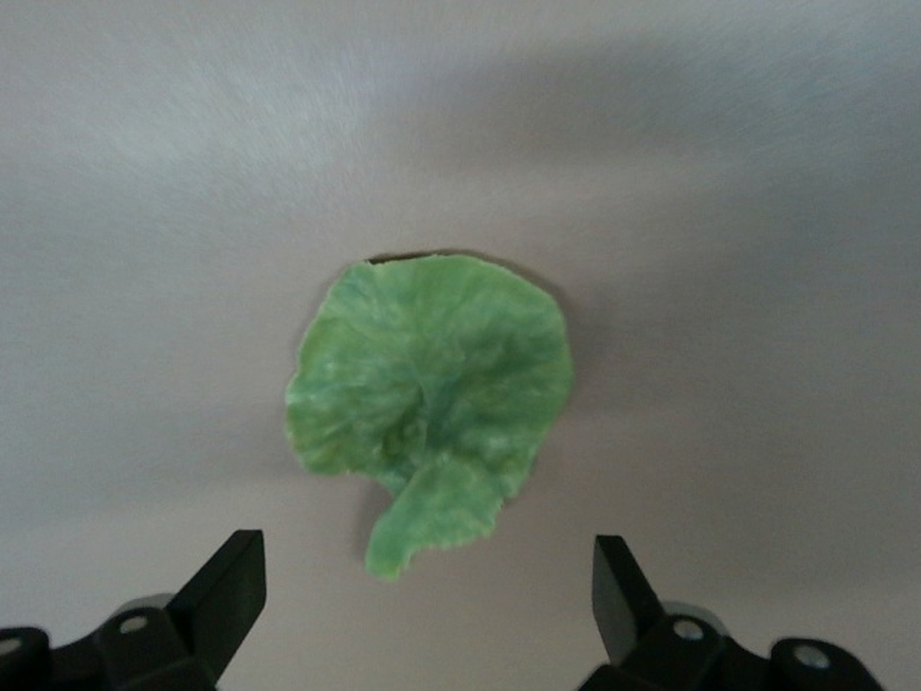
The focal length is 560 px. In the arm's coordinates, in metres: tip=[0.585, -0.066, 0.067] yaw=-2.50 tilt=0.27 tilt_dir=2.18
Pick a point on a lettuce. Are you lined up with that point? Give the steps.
Lettuce: at (429, 396)
Spot straight below the gripper: (440, 443)
Gap right in the picture ≈ -0.004 m
Gap up in the picture ≈ 0.022 m
Picture right, in the arm's axes = (cos(yaw), sin(yaw)) = (cos(-2.50), sin(-2.50)) = (-0.801, -0.598)
Picture up, in the arm's axes = (-sin(yaw), cos(yaw)) = (0.598, -0.801)
Move = gap right × picture right + gap up × picture up = -0.004 × (-0.801, -0.598) + 0.022 × (0.598, -0.801) = (0.016, -0.015) m
Target = tip + move = (0.585, -0.066) + (0.016, -0.015) = (0.601, -0.081) m
Distance to move = √(0.016² + (-0.015)²) = 0.022 m
Lined up (within 0.02 m)? 0.022 ≥ 0.02, so no
